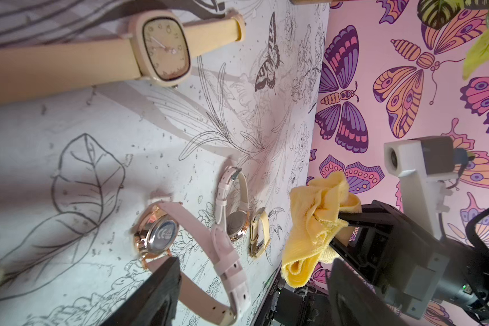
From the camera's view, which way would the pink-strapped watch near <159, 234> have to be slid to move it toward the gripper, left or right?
right
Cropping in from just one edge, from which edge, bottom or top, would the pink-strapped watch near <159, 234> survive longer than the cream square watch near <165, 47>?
top
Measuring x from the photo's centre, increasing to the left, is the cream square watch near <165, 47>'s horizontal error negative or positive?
positive
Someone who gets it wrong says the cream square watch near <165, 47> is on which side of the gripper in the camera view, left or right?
right
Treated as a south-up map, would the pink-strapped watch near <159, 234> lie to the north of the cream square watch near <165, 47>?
yes
